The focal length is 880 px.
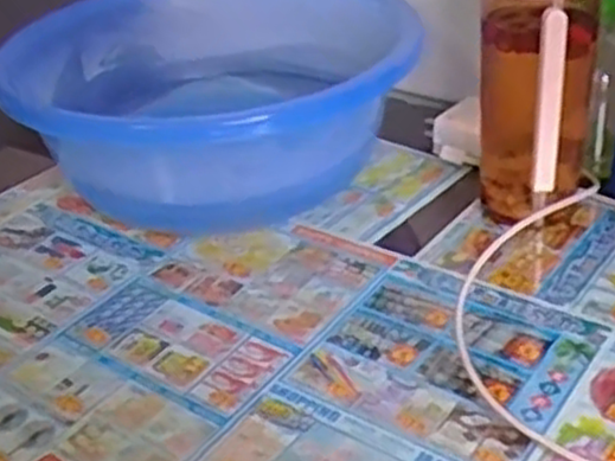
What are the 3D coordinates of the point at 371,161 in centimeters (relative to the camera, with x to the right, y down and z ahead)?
(5.3, -5.7, 73.2)

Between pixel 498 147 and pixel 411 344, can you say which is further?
pixel 498 147

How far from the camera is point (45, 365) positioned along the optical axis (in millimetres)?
538

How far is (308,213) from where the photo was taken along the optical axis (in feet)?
2.18

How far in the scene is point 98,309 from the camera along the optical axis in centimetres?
58.0

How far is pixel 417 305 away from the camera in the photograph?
1.834 feet

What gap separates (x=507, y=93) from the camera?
0.59 meters

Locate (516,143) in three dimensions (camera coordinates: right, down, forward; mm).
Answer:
(145, -60, 613)

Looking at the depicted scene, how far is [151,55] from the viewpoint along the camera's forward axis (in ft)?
2.71

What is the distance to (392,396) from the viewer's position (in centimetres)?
49.2

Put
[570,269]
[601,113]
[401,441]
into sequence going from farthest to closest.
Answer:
[601,113], [570,269], [401,441]

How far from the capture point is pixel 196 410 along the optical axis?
1.621ft

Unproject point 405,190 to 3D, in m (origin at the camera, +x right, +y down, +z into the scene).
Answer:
(0.077, -0.032, 0.689)

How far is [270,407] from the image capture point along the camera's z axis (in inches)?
19.23

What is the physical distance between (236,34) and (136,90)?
0.11 metres

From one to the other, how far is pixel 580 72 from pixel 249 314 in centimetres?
26.4

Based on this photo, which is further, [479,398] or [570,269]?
[570,269]

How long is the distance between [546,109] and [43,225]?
1.276 ft

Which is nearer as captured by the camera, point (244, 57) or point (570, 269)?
point (570, 269)

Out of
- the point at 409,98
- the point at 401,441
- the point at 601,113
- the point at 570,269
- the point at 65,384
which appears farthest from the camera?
the point at 409,98

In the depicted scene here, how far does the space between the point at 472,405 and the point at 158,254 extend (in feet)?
0.85

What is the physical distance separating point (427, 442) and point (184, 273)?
0.735ft

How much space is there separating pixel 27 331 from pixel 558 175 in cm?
36.5
